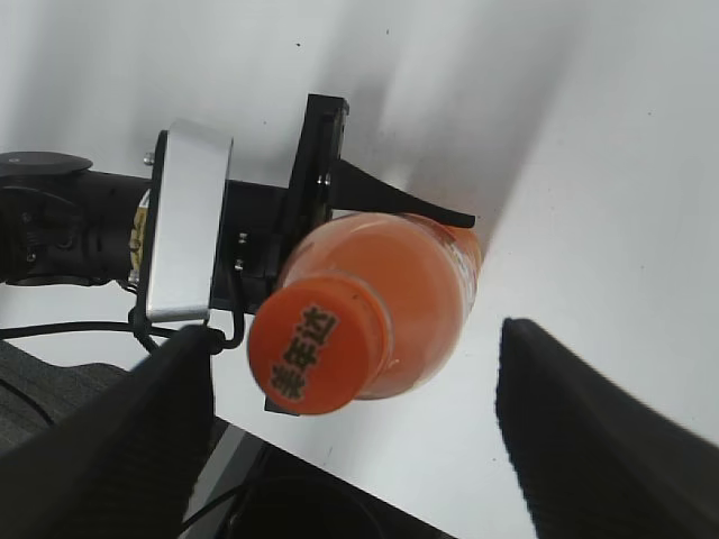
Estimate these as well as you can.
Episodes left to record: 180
Distance of the cap at <320, 345> from the lens?
Answer: About 0.119 metres
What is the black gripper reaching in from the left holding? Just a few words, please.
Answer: an orange bottle-like container
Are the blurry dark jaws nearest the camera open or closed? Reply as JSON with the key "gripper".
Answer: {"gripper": "open"}
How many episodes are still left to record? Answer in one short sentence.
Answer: There are 180 episodes left to record.
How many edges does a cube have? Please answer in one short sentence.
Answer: A cube has 12 edges.
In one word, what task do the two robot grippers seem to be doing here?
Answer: Handover
